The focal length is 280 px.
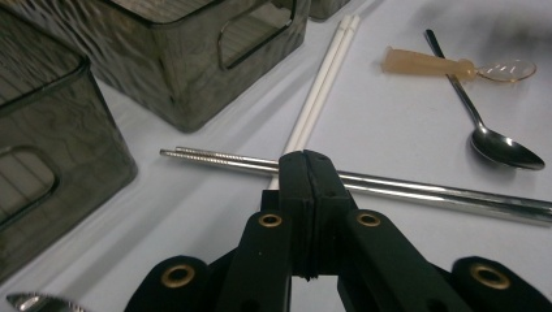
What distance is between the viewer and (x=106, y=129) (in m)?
0.130

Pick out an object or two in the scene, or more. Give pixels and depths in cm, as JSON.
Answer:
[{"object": "metal chopsticks", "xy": [415, 190], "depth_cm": 17.5}]

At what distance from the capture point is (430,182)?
18.3cm

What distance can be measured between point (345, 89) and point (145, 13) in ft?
0.668

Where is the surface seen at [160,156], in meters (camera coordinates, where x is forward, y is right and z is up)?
(0.176, -0.072, 0.000)

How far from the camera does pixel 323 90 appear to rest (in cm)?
22.1

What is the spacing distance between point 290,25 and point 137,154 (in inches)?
5.90

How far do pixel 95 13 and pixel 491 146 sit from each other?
258mm

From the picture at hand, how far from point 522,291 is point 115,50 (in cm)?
19.7

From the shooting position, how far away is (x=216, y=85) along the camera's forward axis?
180 millimetres

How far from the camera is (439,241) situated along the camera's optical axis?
159mm

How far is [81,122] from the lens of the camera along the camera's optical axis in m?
0.118

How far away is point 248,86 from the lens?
0.214 meters

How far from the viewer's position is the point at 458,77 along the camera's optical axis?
244 mm

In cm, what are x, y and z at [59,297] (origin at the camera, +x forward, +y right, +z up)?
(12.7, -9.8, -6.4)

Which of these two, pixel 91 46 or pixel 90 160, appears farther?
pixel 91 46

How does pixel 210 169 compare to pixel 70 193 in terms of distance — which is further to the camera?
pixel 210 169

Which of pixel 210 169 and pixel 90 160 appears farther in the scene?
pixel 210 169
